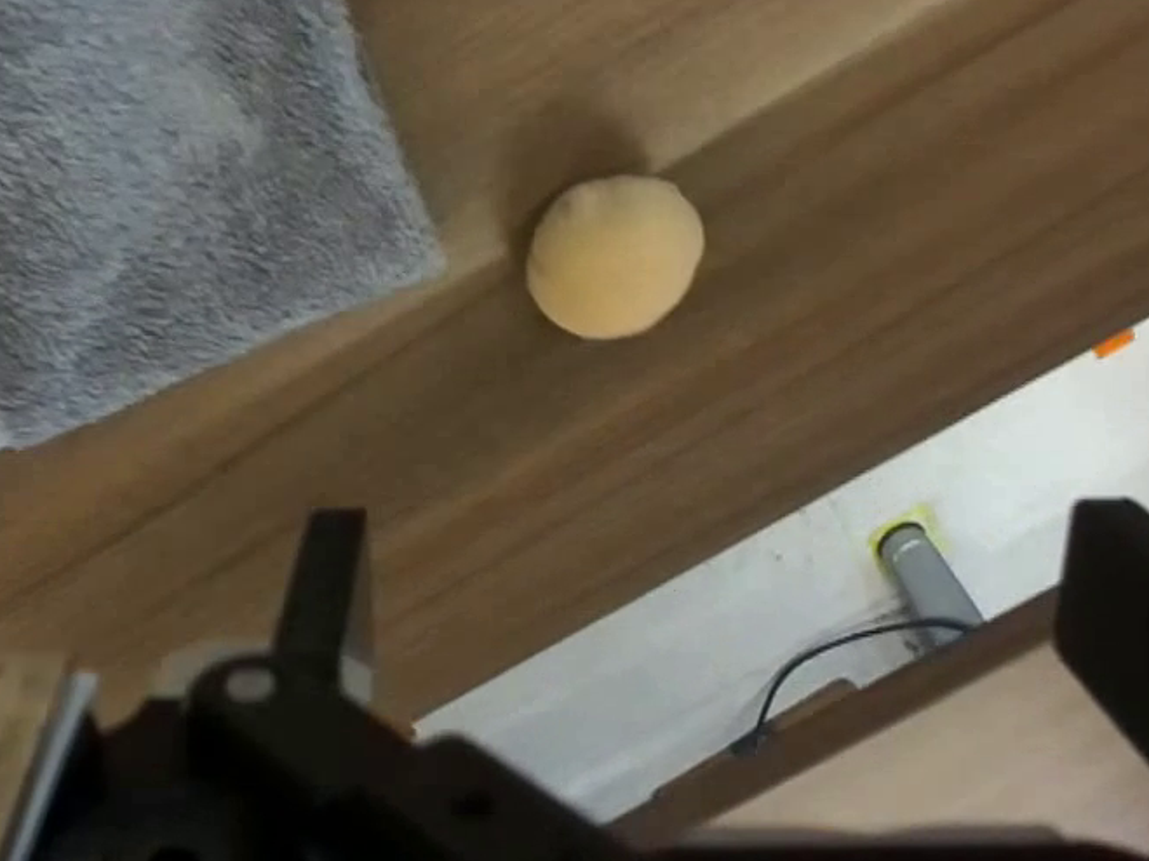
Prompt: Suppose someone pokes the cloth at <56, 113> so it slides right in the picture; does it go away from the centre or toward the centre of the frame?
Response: toward the centre

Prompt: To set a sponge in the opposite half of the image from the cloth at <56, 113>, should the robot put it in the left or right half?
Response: right

